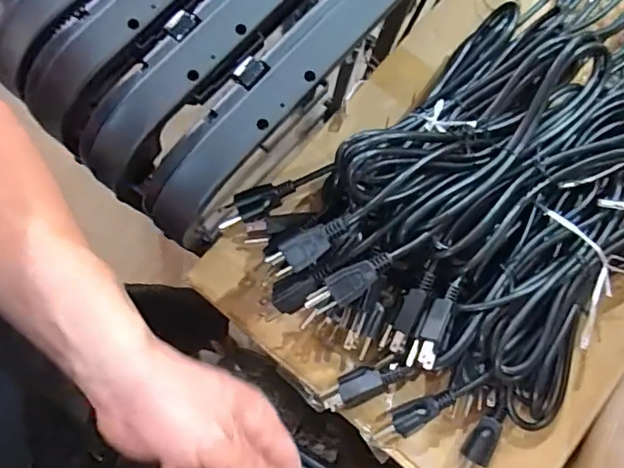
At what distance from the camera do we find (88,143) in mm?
431

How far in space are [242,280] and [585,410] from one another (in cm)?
30.7

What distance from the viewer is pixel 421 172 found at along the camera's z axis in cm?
39.5

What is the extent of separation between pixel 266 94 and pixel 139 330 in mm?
184

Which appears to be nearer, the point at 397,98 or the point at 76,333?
the point at 76,333

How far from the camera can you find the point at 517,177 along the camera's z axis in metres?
0.41

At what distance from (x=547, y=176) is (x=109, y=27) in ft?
1.17

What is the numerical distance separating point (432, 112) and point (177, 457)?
316 millimetres

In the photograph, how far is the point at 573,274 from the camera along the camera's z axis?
39.5 centimetres

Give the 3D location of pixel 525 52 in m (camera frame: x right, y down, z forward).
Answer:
(0.180, -0.152, 0.424)

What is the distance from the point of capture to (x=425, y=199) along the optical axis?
0.40 m

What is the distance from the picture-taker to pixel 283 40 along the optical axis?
40.5 centimetres

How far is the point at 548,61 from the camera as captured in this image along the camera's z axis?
1.337ft

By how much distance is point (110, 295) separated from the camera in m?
0.38

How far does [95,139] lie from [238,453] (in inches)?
9.88

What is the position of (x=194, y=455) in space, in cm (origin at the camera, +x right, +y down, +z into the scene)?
(-7.2, 14.1, 35.3)

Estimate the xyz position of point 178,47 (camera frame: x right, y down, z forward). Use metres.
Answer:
(-0.093, -0.136, 0.410)

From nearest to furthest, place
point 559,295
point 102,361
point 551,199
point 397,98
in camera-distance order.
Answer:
point 102,361, point 559,295, point 551,199, point 397,98

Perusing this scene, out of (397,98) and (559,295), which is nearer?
(559,295)

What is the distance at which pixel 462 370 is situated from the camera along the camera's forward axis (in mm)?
410

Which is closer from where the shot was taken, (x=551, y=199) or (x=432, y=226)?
(x=432, y=226)

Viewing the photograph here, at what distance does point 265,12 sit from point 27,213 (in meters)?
0.22

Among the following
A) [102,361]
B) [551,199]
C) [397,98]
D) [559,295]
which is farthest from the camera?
[397,98]
